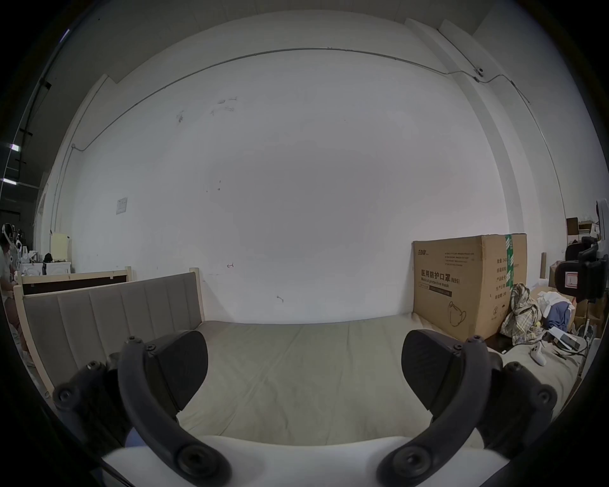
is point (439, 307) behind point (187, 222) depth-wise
No
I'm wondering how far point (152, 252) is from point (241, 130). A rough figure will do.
128 cm
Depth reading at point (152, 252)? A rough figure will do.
120 cm
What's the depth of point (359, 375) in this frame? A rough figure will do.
53 cm
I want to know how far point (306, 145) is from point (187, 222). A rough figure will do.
105 cm
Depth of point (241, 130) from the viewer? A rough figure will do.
119 cm
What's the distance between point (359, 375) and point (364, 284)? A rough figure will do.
64 cm
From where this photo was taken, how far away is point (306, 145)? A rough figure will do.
116 cm
